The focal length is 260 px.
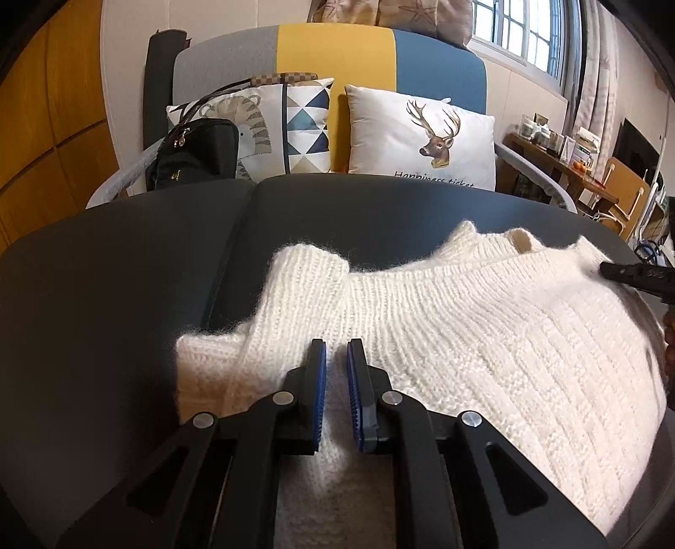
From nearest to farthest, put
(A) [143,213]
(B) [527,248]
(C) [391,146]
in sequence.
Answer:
1. (B) [527,248]
2. (A) [143,213]
3. (C) [391,146]

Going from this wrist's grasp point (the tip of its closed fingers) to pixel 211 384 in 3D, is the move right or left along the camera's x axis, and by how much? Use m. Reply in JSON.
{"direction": "left", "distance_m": 0.049}

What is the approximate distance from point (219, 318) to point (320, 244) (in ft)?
0.33

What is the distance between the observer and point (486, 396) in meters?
0.10

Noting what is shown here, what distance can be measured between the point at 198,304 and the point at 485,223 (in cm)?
30.1

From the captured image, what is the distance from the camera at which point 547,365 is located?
0.10m

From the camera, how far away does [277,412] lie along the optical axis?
0.07m

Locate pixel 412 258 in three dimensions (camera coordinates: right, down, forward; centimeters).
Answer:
(6.6, -1.9, 20.6)

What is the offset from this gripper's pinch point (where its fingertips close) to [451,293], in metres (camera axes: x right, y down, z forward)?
(0.074, -0.027, 0.018)

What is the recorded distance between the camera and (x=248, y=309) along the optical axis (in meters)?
0.17

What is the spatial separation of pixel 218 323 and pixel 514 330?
0.608ft

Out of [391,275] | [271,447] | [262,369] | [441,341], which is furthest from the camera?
[391,275]

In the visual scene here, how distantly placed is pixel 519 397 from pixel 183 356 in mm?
157

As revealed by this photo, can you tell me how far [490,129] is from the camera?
62.2 centimetres

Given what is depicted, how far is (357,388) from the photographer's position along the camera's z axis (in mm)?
80

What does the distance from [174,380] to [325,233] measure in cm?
16.8

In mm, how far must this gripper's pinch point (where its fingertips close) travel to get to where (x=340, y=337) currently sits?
14

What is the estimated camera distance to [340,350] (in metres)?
0.12

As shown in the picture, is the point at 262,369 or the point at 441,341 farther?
the point at 441,341

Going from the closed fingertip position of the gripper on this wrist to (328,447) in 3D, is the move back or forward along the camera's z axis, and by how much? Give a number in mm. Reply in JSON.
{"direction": "back", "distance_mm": 51}

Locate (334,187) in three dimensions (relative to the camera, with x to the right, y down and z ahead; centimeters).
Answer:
(0.2, -11.1, 29.2)

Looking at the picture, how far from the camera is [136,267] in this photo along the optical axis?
0.632 feet

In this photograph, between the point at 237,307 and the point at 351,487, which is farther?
the point at 237,307

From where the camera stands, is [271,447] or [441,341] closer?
[271,447]

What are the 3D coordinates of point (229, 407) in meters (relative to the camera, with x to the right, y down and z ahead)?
(-0.040, 0.048, 0.086)

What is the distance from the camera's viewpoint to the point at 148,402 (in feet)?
0.37
